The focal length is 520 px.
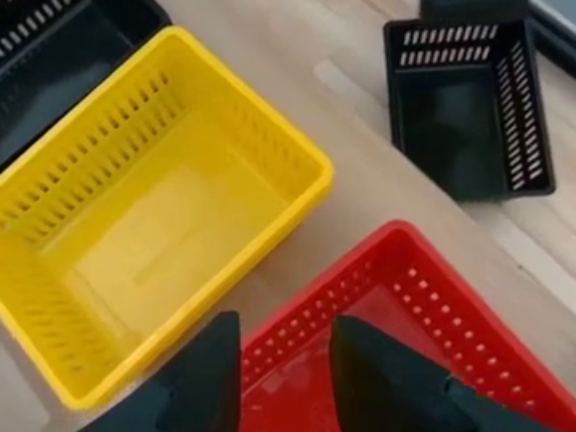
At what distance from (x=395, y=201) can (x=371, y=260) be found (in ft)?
0.24

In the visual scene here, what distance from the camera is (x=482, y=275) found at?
0.930ft

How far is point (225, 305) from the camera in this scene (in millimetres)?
287

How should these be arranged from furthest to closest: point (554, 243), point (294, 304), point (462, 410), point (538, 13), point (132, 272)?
point (538, 13), point (554, 243), point (132, 272), point (294, 304), point (462, 410)

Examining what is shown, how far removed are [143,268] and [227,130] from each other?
0.09 metres

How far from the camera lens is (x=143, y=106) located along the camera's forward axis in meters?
0.28

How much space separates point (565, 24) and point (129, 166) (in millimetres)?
404

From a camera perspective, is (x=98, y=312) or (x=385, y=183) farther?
(x=385, y=183)

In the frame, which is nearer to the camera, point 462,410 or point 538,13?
point 462,410

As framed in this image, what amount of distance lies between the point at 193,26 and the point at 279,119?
0.474ft

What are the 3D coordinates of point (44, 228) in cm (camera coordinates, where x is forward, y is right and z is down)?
(27.8, -13.5, 0.7)

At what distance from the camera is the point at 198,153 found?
0.30 metres

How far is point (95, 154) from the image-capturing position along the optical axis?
0.27 metres

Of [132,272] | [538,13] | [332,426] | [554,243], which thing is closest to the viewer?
[332,426]

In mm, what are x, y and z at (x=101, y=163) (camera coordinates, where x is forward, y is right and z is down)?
(280, -102, -29)

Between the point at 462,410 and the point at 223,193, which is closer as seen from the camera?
the point at 462,410

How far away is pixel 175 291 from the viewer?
277mm

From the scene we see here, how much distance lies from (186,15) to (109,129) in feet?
0.39

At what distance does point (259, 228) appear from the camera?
0.28 metres

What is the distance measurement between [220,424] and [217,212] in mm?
224

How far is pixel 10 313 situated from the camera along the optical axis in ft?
0.72

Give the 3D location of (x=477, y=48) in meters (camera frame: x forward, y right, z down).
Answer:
(0.467, 0.160, -0.141)

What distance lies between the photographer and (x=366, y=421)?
0.276 feet
